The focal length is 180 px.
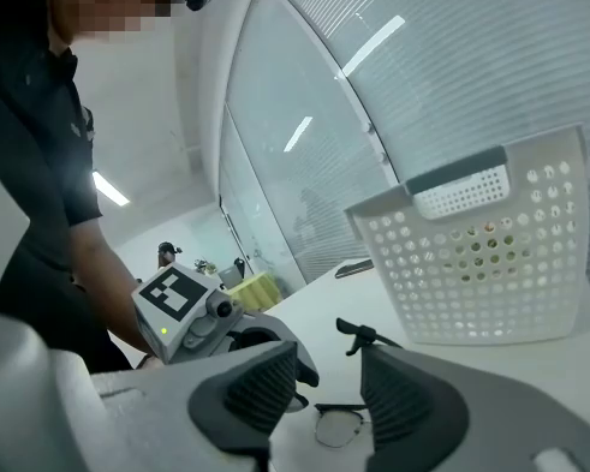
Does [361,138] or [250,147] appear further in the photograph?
[250,147]

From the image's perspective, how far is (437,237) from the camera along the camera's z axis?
0.453 ft

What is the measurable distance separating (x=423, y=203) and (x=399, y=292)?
0.113m

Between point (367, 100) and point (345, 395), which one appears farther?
point (367, 100)

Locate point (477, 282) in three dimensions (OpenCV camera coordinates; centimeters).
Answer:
(17.6, 4.3, 11.9)

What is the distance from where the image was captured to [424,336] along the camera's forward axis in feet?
0.599

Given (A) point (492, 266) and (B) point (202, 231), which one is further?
(B) point (202, 231)

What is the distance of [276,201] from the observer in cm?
140.5

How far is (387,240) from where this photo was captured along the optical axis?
0.586ft

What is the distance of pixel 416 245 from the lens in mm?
157

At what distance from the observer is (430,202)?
132 mm

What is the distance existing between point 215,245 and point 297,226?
2981 millimetres

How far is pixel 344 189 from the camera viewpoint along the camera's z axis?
2.456 feet

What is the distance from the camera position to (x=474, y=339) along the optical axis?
0.132 m

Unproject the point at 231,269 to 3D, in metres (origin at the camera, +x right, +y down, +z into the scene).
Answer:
(-0.898, 0.458, 2.497)

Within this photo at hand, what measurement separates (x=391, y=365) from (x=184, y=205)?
447.1 cm

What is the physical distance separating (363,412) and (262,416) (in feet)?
0.560

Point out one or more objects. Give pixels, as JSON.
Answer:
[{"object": "lens", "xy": [334, 424]}]
